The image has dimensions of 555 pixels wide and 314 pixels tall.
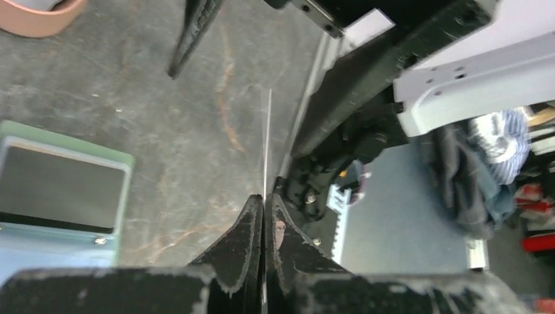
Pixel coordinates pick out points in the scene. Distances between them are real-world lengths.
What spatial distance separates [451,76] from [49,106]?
38.2 centimetres

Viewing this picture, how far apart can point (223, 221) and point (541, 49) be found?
348mm

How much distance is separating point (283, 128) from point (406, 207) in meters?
0.299

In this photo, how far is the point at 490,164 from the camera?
74.5 cm

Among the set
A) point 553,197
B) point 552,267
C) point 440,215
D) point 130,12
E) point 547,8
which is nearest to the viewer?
point 130,12

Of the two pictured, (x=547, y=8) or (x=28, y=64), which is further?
(x=547, y=8)

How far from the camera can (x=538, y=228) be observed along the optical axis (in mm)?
3592

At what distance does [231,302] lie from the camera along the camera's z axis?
1.70 inches

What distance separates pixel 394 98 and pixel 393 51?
220 millimetres

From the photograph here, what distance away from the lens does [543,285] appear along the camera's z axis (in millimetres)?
3490

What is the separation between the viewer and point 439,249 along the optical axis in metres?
0.679

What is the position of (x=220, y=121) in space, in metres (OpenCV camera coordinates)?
(-0.068, -0.041, 0.420)

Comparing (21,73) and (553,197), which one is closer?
(21,73)

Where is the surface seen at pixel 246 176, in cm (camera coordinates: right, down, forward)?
(-3.7, 2.3, 42.0)

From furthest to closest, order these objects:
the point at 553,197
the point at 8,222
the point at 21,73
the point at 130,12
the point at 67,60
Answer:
the point at 553,197
the point at 130,12
the point at 67,60
the point at 21,73
the point at 8,222

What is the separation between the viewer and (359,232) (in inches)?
20.80

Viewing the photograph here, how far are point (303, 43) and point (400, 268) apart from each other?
0.399 m

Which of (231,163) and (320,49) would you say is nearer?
(231,163)

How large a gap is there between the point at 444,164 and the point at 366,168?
0.233 meters

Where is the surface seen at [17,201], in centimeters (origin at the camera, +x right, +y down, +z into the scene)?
(-18.5, 3.1, 24.7)

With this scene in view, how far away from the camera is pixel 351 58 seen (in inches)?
8.43

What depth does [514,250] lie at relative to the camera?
3.319 m

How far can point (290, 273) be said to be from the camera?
6.9 centimetres
